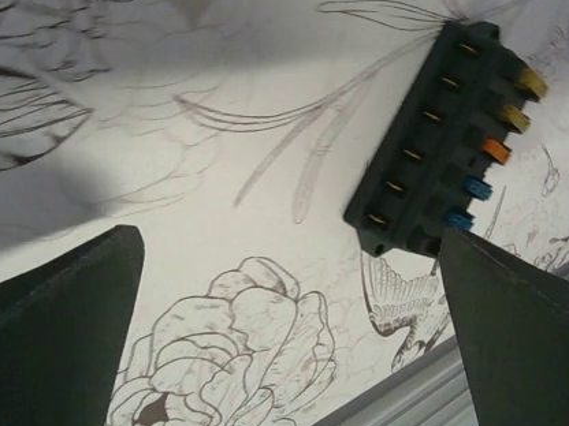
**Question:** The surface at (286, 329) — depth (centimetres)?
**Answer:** About 24.3 centimeters.

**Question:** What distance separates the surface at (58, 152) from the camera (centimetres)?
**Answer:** About 14.2 centimeters.

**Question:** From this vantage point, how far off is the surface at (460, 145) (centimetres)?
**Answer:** About 20.9 centimeters.

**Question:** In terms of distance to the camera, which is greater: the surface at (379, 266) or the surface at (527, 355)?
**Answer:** The surface at (379, 266).

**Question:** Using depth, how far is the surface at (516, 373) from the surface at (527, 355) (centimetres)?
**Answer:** About 0.7 centimeters.

